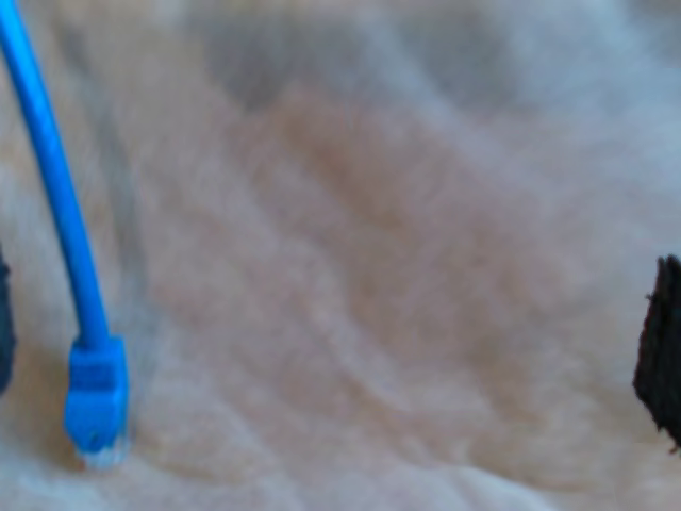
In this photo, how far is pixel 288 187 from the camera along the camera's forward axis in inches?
7.77

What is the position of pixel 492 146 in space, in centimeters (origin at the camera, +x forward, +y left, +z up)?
(19.4, -4.3, 3.2)

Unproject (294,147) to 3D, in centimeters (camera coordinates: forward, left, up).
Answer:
(19.4, 1.6, 3.2)

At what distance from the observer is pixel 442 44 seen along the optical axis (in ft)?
0.611

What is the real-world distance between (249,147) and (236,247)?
0.031 meters

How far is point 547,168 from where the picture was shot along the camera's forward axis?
19.6 centimetres

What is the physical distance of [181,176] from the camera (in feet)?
0.646

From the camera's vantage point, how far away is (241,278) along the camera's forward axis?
206 millimetres

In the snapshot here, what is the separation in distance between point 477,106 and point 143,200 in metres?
0.104

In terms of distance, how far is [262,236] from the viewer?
0.661 ft

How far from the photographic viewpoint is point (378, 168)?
19.6cm

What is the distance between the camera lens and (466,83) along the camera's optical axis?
18.9cm

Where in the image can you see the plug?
(96, 401)
